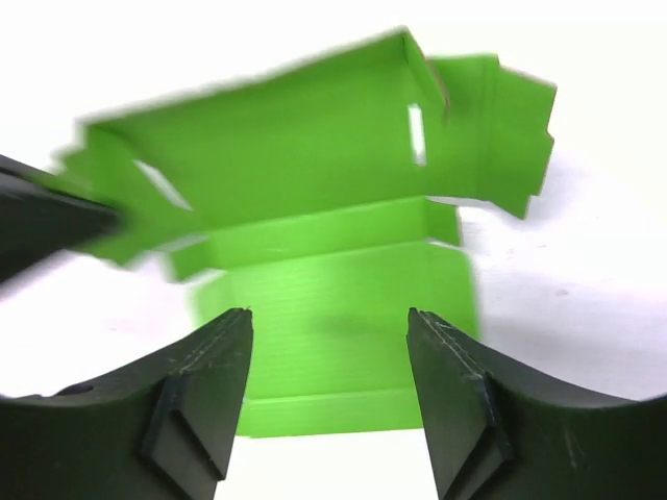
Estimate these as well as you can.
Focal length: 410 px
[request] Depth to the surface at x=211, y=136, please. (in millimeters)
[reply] 190 mm
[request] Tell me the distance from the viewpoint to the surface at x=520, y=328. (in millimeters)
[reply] 216 mm
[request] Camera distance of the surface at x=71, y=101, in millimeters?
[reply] 304 mm
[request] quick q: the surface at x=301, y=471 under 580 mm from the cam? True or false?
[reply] True
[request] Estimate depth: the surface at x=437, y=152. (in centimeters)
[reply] 19.7 cm
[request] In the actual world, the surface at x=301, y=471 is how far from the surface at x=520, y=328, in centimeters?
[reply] 15.6 cm
